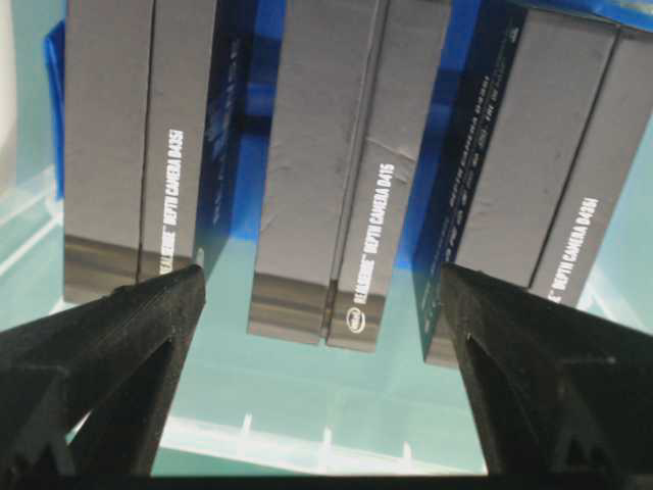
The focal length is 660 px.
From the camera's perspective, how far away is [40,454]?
0.081m

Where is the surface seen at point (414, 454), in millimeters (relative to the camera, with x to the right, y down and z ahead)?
(36, 79, 261)

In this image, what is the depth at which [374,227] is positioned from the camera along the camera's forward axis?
0.253 m

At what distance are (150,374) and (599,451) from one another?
0.272 ft

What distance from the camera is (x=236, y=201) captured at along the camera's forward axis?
1.145 ft

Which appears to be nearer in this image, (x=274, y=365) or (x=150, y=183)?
(x=150, y=183)

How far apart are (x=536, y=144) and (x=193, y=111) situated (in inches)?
4.87

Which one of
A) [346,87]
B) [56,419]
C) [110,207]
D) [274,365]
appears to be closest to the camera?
[56,419]

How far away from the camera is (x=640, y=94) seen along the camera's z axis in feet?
0.745

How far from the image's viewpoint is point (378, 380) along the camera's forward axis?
1.028ft

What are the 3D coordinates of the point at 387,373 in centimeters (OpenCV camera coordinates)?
(3.1, 5.7, 31.8)

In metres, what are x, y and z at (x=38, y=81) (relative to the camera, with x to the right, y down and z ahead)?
(-0.128, -0.077, 0.297)

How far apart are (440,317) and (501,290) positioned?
144 mm

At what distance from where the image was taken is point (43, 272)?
12.42 inches

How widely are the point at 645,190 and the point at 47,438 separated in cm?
29.5

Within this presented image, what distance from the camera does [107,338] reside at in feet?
0.334

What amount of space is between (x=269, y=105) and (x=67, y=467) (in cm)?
25.6

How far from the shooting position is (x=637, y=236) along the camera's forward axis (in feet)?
1.011

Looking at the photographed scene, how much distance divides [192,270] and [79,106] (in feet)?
0.420

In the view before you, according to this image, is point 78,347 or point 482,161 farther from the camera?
point 482,161

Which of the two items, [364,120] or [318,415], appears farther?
[318,415]

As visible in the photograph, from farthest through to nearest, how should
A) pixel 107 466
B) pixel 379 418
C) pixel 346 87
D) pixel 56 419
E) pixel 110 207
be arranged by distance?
pixel 379 418 → pixel 110 207 → pixel 346 87 → pixel 107 466 → pixel 56 419

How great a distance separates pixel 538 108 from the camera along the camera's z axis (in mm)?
231
